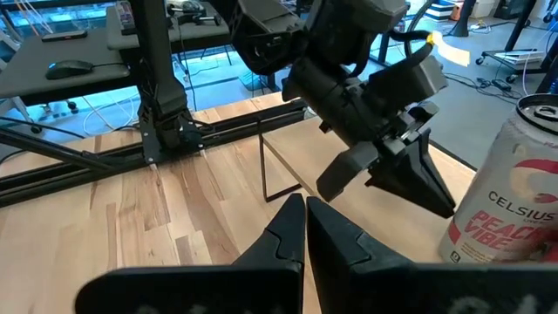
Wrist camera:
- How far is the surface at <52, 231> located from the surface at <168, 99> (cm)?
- ~30.1 centimetres
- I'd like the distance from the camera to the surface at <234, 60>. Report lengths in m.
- ~3.325 metres
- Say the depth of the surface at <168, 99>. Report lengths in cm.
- ~54.2 centimetres
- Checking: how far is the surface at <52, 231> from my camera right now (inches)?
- ~18.9 inches
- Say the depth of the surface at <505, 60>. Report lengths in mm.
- ~2778 millimetres
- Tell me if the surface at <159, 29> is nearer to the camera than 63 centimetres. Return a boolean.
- true
